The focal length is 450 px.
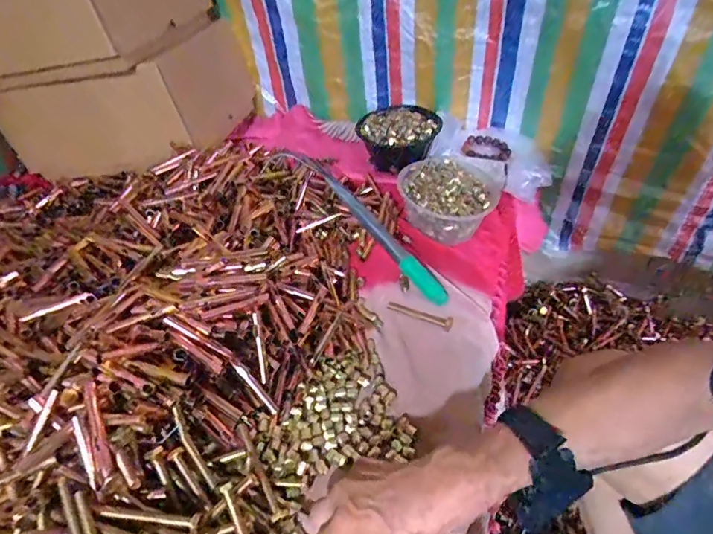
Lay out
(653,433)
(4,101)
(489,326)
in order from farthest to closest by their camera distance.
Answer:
(4,101) → (489,326) → (653,433)

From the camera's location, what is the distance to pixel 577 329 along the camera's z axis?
41.81 inches

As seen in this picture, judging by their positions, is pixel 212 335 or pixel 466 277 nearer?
pixel 212 335

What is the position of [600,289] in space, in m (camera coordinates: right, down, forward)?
(0.639, 0.059, 1.183)

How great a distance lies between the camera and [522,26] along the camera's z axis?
0.774m

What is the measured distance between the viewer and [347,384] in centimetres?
55.0

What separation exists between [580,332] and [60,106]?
1.158m

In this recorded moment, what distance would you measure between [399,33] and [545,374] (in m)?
0.735

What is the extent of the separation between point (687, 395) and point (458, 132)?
2.299 ft

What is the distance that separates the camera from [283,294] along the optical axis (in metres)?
0.596

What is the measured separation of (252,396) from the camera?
1.682 ft

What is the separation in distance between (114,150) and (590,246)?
41.29 inches

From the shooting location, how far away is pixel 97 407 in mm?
437

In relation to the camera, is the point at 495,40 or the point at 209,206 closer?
the point at 209,206

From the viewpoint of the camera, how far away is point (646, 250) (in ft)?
3.278

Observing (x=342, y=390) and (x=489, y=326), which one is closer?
(x=342, y=390)

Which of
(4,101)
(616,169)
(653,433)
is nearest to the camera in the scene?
(653,433)

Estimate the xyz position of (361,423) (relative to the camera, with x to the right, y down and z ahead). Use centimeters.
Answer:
(0.5, 17.7, 51.2)

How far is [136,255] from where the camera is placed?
2.130ft

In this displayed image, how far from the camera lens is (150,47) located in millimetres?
747

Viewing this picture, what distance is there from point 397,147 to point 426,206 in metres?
0.206

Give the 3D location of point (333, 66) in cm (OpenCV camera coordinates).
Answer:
(-4.8, -42.2, 95.3)

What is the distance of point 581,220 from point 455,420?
718 millimetres
